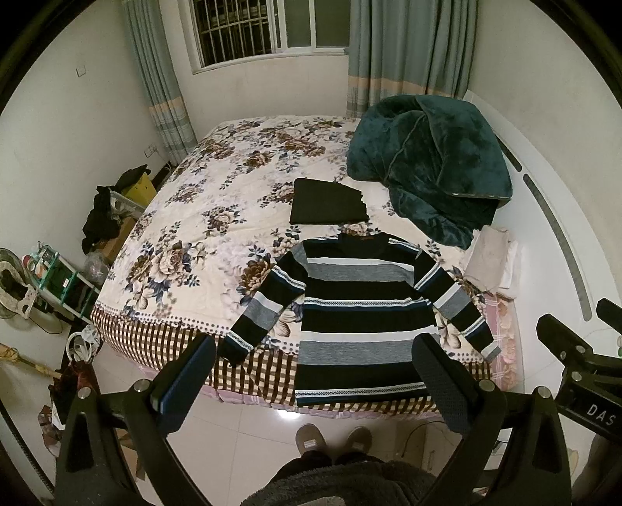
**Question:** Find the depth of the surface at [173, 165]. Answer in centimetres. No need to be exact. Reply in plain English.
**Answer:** The camera is separated from the surface at [173, 165] by 193 cm.

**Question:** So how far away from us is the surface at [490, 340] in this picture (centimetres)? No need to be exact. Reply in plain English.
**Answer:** The surface at [490, 340] sits 62 cm from the camera.

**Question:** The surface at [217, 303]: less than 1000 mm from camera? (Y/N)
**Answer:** Y

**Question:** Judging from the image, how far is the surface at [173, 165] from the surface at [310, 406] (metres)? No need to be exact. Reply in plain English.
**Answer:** The vector from the surface at [173, 165] to the surface at [310, 406] has a length of 2.39 m.

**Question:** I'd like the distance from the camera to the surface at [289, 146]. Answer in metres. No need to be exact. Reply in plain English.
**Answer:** The surface at [289, 146] has a depth from the camera of 1.21 m.

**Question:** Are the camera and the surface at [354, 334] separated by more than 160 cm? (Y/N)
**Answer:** N

